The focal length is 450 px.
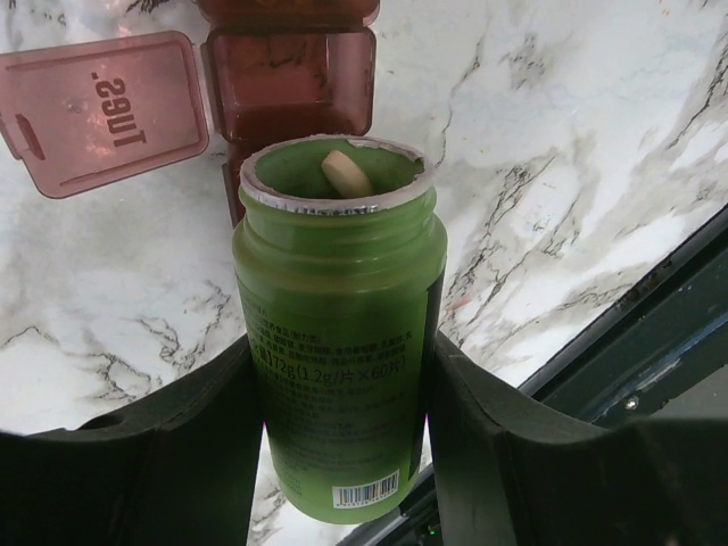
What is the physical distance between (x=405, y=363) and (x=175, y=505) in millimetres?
54

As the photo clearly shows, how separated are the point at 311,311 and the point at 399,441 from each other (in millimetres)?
50

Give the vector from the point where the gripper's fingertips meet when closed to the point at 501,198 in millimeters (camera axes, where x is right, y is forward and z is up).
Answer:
(58, 24, 50)

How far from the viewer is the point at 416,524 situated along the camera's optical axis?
388 mm

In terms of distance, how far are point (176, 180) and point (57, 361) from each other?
0.097 meters

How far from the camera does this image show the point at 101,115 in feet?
0.293

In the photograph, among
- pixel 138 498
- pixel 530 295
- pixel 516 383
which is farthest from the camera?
pixel 516 383

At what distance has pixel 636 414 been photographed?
340 millimetres

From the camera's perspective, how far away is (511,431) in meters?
0.063

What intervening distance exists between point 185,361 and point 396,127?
130 millimetres

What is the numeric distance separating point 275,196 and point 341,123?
49 mm

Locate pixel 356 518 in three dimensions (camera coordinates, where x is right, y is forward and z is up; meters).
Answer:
(-0.003, 0.128, -0.069)

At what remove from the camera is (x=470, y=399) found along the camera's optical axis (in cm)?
8.5

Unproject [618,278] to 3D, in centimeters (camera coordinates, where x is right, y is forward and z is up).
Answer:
(12.8, 22.6, 0.0)

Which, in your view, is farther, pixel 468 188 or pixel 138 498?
pixel 468 188

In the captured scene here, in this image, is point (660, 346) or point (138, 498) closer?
point (138, 498)

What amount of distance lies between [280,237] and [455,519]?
0.060 meters

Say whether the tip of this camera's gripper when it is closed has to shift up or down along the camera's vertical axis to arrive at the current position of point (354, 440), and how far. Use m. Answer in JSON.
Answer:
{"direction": "down", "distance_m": 0.021}

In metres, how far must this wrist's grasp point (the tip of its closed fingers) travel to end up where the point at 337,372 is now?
0.052

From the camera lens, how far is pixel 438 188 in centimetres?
16.2

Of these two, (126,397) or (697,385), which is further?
(697,385)

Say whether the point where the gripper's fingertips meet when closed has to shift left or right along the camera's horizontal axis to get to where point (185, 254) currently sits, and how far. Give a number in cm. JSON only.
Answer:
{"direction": "left", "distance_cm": 5.7}

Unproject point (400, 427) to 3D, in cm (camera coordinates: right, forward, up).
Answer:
(0.9, 11.4, -3.8)

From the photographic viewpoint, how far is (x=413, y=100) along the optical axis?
138mm

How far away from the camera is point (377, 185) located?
11.1 cm

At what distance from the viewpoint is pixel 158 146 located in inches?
3.98

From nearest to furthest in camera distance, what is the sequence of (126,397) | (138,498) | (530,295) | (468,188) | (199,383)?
(138,498) < (199,383) < (468,188) < (126,397) < (530,295)
